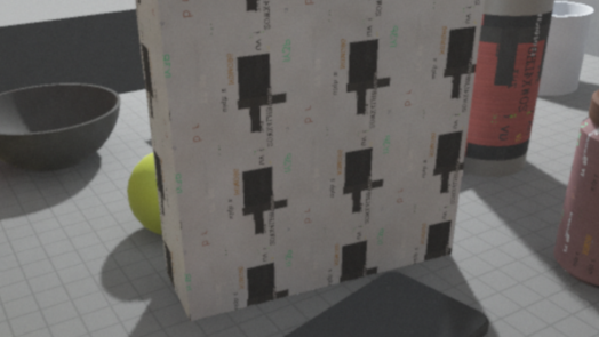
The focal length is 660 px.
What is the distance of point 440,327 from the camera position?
36.7 centimetres

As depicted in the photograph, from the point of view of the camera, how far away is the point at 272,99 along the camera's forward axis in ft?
1.142

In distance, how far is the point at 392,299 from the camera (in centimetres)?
39.0

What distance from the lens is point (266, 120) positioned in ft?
1.153

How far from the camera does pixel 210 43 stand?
32.2 cm

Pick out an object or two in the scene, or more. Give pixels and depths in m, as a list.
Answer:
- bowl (45,115): 0.638 m

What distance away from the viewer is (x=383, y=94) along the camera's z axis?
0.376 metres

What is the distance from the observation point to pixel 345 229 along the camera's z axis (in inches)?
15.86

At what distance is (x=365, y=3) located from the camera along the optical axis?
349 mm

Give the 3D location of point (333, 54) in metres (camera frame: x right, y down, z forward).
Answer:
(0.018, -0.060, 0.353)
